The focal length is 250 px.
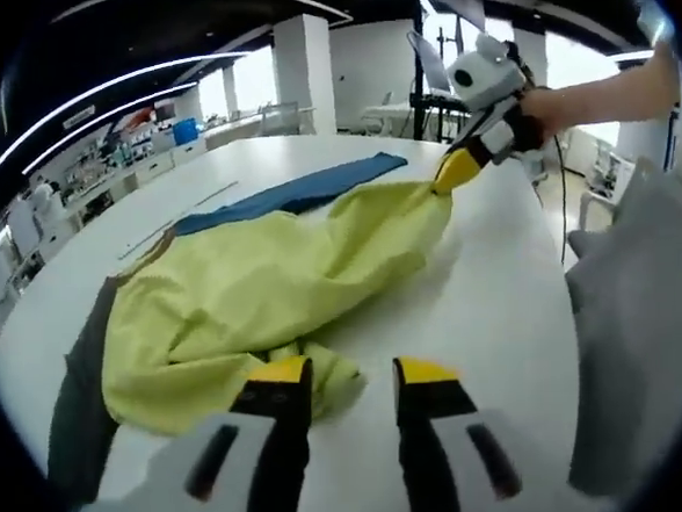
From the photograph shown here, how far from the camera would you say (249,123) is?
2527 mm

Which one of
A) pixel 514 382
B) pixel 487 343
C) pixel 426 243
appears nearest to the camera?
pixel 514 382

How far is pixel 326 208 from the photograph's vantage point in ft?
1.067

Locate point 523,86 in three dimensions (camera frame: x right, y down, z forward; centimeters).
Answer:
(19.2, -18.1, 15.5)

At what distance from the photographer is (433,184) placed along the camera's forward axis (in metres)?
0.209

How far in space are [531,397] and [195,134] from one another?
2.876 m

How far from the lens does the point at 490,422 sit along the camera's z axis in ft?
0.175

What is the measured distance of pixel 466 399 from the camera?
6.9 centimetres

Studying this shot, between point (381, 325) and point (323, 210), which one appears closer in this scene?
point (381, 325)

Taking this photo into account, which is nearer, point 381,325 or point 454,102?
point 381,325

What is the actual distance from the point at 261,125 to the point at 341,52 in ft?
10.019

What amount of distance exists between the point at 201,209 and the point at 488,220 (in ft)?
1.484

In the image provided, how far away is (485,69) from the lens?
15.9 cm

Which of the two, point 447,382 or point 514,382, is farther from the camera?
point 514,382

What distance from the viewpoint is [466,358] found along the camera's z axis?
5.43 inches

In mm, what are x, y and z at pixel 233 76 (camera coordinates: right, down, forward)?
(-2739, -4475, 4440)

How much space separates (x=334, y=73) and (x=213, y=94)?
343.8cm

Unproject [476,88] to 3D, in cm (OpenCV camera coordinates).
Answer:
(14.0, -17.6, 18.2)

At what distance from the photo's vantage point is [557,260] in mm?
194

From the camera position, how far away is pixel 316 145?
65.4cm

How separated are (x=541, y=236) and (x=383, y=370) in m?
0.260

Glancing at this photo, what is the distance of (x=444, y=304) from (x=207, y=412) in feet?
0.614

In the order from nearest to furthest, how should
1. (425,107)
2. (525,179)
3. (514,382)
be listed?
(514,382)
(525,179)
(425,107)
